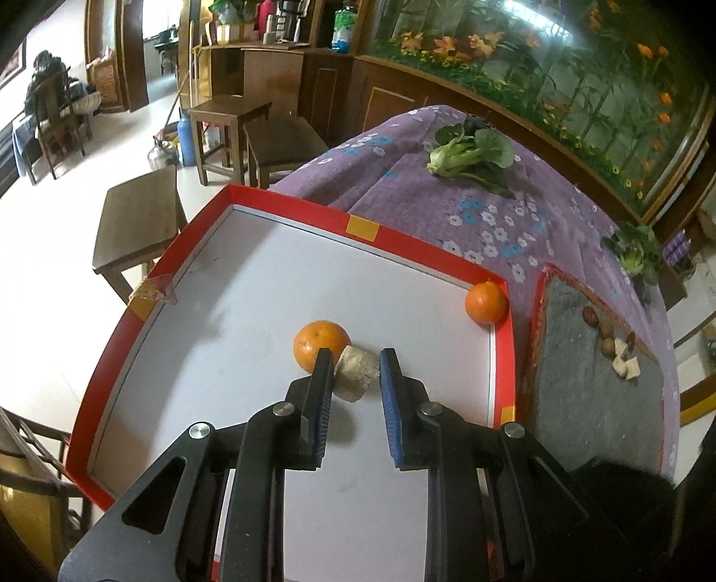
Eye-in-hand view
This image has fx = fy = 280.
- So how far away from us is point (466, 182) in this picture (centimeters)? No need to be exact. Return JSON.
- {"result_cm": 37}
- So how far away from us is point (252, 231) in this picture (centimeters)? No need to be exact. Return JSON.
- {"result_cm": 22}
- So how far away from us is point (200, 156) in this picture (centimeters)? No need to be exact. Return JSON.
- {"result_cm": 120}
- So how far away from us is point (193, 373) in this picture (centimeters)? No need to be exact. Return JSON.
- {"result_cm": 15}
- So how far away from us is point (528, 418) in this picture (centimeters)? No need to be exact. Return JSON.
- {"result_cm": 18}
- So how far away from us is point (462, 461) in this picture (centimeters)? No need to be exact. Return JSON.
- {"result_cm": 6}
